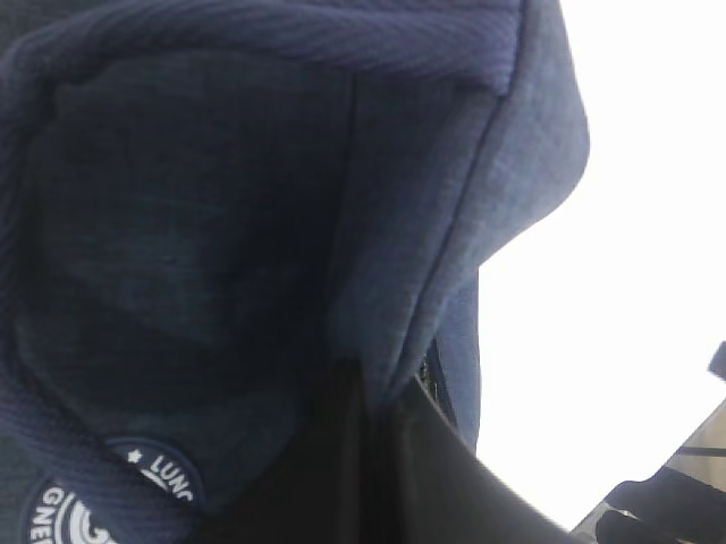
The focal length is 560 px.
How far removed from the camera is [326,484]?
0.240 feet

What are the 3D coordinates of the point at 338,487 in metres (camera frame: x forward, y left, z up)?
(0.073, 0.003, -0.030)

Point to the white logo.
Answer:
(82, 528)

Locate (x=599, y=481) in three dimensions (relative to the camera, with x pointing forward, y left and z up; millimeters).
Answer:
(493, -207, -199)

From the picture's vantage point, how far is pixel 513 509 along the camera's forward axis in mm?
68

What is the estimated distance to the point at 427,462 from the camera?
3.11 inches

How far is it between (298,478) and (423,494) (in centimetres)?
1.7

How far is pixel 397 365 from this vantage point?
107 millimetres

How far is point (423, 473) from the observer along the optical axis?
7.6 cm

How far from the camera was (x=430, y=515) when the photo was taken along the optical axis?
0.217 feet

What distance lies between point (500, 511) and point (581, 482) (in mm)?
473

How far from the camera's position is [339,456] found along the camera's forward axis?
80mm

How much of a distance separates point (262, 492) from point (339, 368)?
0.132 feet

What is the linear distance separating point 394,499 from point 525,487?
40.5cm

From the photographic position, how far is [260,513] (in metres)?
0.07
